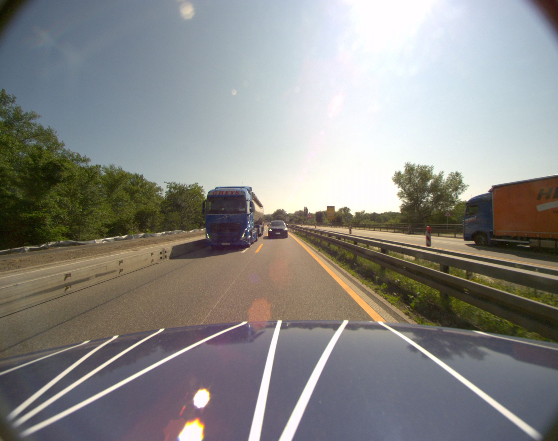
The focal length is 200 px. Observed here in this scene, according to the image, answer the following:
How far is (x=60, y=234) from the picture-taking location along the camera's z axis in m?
13.4

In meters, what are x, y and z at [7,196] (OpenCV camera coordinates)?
(-17.09, -1.62, 12.27)

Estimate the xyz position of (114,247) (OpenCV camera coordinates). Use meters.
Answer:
(-10.99, 1.63, 13.04)

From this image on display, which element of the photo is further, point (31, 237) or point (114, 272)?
point (31, 237)

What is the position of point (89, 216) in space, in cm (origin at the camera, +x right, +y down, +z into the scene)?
(-1597, -54, 1641)

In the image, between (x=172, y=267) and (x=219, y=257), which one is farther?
(x=219, y=257)

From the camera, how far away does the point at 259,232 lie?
59.0 ft

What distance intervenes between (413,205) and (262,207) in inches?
1037

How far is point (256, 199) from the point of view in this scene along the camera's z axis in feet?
57.5

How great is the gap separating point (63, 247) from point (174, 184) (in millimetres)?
26668

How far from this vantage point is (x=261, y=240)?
17956 mm

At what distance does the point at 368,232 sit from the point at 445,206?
1243 cm

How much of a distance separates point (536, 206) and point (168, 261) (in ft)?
61.7

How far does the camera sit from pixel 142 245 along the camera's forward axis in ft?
47.8

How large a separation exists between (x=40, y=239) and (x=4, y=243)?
12.4ft

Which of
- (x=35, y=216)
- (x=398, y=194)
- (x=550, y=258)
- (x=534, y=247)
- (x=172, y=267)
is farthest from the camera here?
(x=398, y=194)

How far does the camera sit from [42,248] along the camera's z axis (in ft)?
40.6

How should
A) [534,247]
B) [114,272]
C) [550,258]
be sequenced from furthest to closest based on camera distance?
[534,247] → [550,258] → [114,272]

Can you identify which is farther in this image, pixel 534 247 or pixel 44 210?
pixel 44 210

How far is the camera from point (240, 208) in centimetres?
1193

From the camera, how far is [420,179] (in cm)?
3359

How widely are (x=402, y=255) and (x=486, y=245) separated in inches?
375

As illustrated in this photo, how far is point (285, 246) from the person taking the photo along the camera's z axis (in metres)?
13.3
